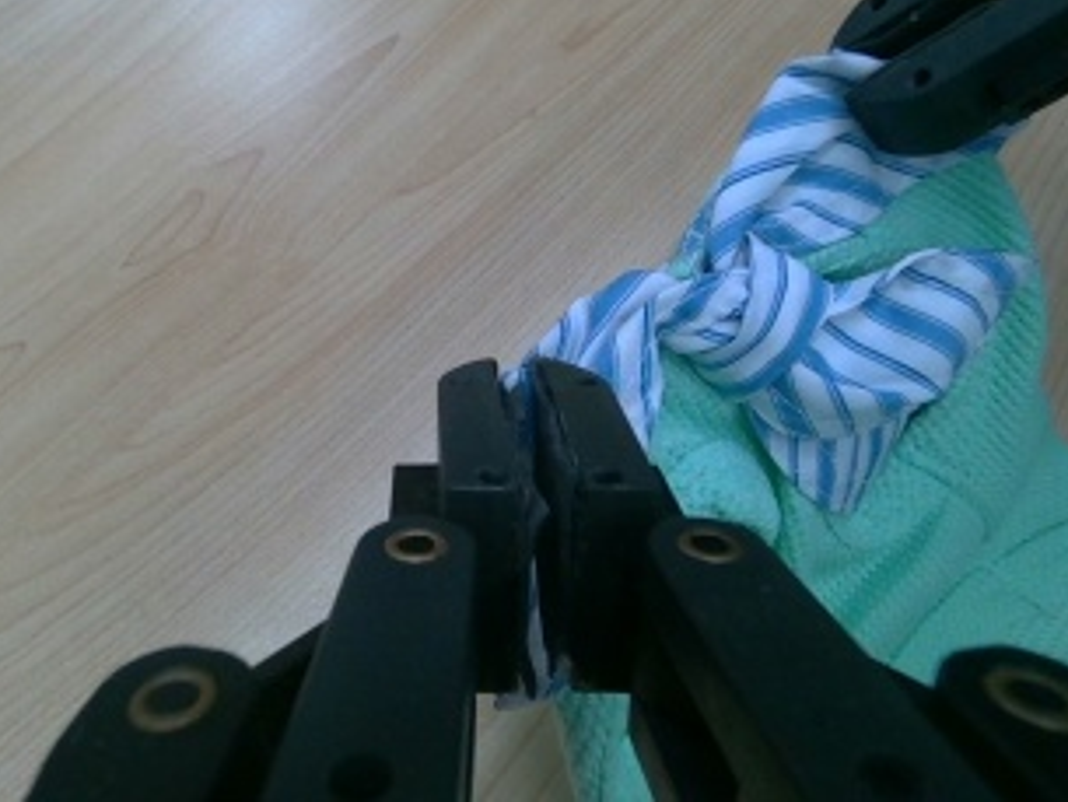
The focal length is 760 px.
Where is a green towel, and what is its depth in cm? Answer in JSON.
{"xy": [996, 548], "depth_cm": 18.2}
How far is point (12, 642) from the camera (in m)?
0.191
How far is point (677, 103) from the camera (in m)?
0.269
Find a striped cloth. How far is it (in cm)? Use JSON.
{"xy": [831, 355], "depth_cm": 11.8}
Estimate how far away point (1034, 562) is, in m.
0.180
